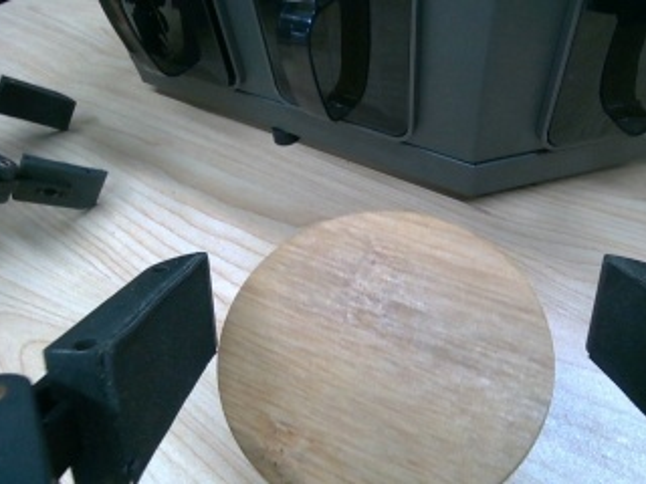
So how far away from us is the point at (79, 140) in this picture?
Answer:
307 mm
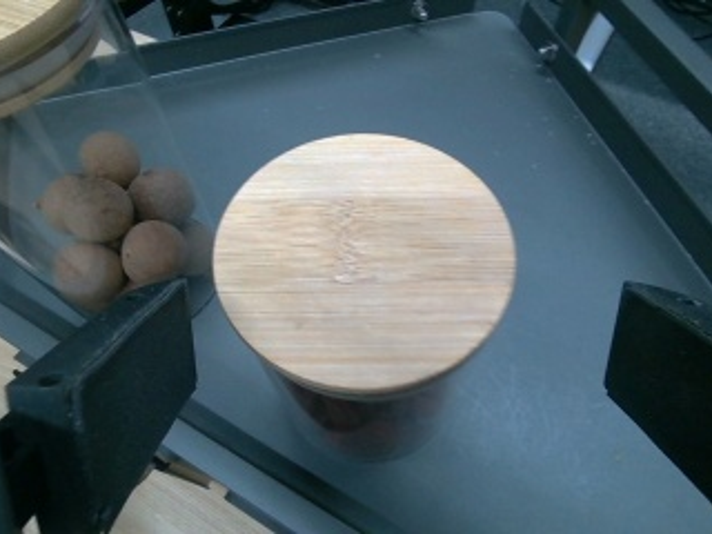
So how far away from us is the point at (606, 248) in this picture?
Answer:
208 mm
